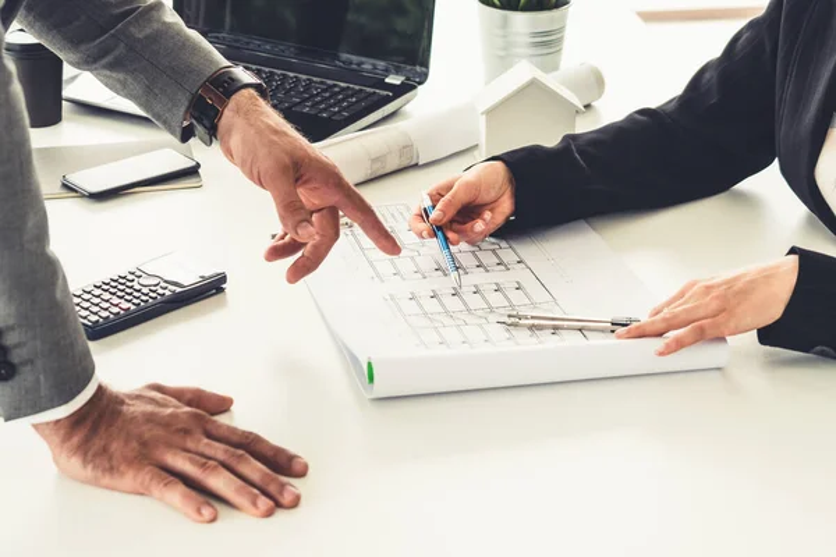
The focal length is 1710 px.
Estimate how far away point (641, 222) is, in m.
1.803
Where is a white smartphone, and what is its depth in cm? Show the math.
Position in the image: (130, 173)
Endpoints: (62, 183), (195, 160)
Size in pixels = √((195 - 62)² + (183 - 160)²) = 135 px
Physical size ≈ 14.8 cm
Distance = focal length · physical size / size in pixels = 1710 · 14.8 / 135 = 187.5 cm
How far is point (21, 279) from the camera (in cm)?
138.2
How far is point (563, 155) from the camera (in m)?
1.812
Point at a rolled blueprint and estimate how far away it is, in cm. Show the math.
Position in the image: (434, 131)
Endpoints: (336, 165), (601, 78)
Size in pixels = √((601 - 336)² + (165 - 78)²) = 279 px
Physical size ≈ 31.2 cm
Distance = focal length · physical size / size in pixels = 1710 · 31.2 / 279 = 191.2 cm
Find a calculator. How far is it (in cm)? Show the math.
Position in the image: (144, 294)
Endpoints: (78, 315), (225, 273)
Size in pixels = √((225 - 78)² + (315 - 273)²) = 153 px
Physical size ≈ 14.3 cm
Distance = focal length · physical size / size in pixels = 1710 · 14.3 / 153 = 159.8 cm
